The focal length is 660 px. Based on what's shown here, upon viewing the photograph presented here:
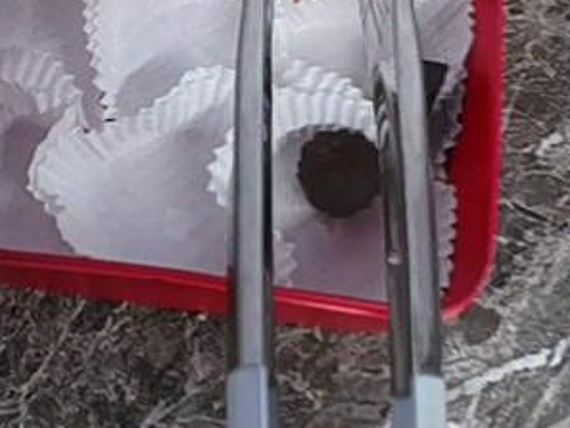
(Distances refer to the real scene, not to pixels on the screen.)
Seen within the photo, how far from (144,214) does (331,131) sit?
0.222ft

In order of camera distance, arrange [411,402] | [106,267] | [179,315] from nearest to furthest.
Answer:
[411,402], [106,267], [179,315]

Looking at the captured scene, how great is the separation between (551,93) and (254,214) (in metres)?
0.223

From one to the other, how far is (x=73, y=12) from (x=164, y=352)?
0.120 m

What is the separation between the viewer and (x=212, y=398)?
21.5 cm

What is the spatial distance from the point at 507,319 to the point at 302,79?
0.377 ft

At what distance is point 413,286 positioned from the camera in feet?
0.223

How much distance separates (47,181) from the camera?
0.643 feet

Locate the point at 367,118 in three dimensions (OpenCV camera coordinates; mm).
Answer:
(27, -32, 215)

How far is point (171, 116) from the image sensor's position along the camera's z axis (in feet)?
0.682

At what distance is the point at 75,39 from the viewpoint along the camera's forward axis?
209mm

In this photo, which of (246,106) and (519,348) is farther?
(519,348)

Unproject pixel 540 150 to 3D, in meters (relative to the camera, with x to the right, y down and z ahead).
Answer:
(0.102, -0.027, 0.251)

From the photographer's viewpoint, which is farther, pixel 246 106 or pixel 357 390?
pixel 357 390

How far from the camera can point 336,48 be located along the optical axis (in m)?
0.229

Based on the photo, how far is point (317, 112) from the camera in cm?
21.8

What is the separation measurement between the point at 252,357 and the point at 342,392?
163 mm

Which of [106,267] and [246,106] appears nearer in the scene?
[246,106]

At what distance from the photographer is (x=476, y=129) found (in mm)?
201

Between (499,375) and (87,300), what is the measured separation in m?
0.150

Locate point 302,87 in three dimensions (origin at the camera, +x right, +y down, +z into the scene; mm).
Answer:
(5, -42, 217)

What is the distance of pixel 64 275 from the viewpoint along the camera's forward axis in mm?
174

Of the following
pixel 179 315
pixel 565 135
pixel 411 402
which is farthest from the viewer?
pixel 565 135
